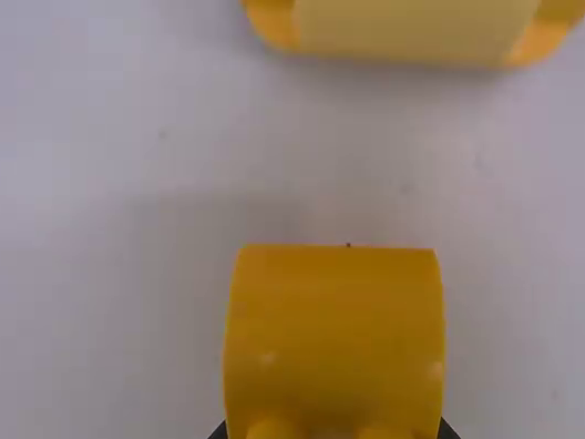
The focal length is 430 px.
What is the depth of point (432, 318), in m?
0.068
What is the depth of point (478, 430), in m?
0.112
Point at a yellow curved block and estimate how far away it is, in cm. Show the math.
Location: (334, 345)
Edge pixels: (224, 388), (443, 388)
Apparent size = 443 - 224 = 219 px
Actual size ~ 3.4 cm
Distance = focal length * actual size / apparent size = 430 * 3.4 / 219 = 6.7 cm
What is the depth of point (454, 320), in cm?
10.4
